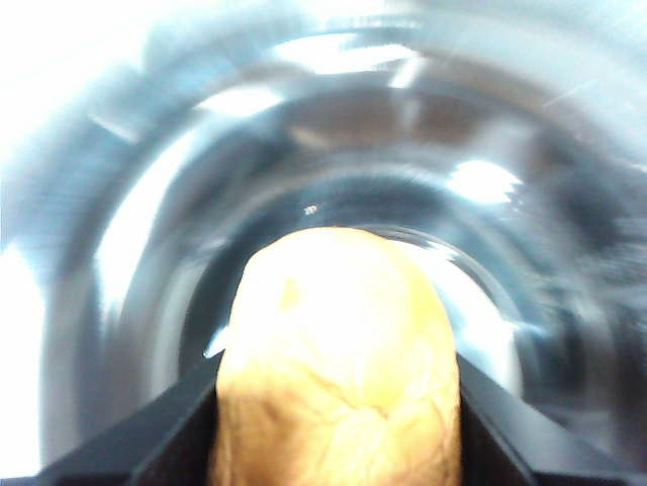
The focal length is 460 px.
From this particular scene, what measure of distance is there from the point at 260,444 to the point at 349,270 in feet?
0.11

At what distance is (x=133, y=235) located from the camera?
0.17 metres

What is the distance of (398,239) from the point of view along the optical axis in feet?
0.68

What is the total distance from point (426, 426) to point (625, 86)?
130 mm

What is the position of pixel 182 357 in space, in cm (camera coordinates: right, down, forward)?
(-6.4, 4.9, 19.5)

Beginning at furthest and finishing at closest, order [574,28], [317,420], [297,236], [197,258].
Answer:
[197,258], [574,28], [297,236], [317,420]

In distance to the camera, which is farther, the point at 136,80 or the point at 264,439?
the point at 136,80

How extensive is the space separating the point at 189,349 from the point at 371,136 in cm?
11.8

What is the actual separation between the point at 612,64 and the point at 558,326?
0.312 feet

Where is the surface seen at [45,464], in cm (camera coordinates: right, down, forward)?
(-9.2, 7.1, 14.6)

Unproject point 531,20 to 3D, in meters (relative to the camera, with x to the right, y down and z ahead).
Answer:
(0.065, -0.072, 0.150)

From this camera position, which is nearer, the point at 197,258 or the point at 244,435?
the point at 244,435

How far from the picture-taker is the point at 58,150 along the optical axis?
0.499 feet

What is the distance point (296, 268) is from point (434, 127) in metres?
0.10

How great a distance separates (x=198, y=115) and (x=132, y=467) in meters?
0.12

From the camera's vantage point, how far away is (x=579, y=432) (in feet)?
0.55

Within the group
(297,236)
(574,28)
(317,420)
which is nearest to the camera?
(317,420)

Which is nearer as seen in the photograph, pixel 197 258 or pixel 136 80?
pixel 136 80

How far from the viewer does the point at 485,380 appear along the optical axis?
3.91 inches

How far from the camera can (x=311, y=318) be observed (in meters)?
0.08

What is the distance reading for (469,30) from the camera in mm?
151

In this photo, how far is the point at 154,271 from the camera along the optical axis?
0.18m

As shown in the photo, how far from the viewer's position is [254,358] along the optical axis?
0.08m
